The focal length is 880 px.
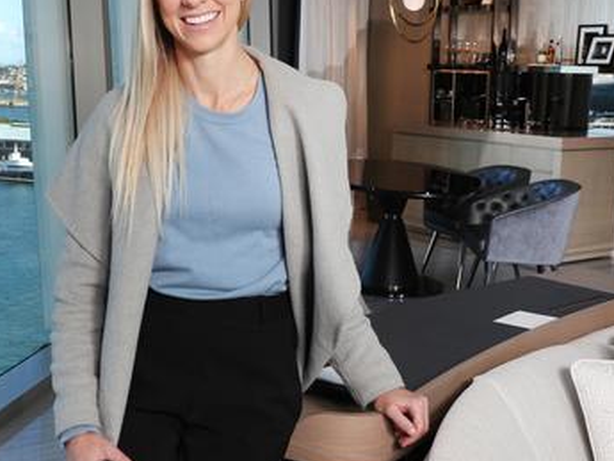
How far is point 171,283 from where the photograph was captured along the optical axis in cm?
132

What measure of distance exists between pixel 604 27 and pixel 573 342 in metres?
5.85

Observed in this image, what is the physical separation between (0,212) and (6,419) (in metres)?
0.89

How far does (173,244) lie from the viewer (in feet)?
4.31

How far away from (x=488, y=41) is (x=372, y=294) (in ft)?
11.1

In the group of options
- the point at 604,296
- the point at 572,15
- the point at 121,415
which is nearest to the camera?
the point at 121,415

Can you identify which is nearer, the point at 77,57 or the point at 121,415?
the point at 121,415

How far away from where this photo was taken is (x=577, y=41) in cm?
731

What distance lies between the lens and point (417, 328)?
2.05m

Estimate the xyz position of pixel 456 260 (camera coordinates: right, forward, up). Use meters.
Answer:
(1.13, 6.69, -0.23)

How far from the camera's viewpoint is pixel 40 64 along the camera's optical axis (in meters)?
3.98

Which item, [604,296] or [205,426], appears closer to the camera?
[205,426]

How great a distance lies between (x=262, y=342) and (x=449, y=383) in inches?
16.9

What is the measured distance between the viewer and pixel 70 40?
408 cm

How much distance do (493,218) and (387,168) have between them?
1115 mm

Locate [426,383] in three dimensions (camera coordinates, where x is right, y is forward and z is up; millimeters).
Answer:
(225, 1674, -290)

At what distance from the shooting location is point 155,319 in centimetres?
132

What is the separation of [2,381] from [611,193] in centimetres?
504

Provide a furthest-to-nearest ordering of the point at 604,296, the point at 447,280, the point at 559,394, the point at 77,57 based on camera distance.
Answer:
the point at 447,280, the point at 77,57, the point at 604,296, the point at 559,394

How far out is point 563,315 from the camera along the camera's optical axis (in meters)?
2.17

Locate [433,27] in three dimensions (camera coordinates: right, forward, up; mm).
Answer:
(1161, 8134, 1871)

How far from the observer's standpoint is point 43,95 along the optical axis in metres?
4.01

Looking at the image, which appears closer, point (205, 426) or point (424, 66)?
point (205, 426)
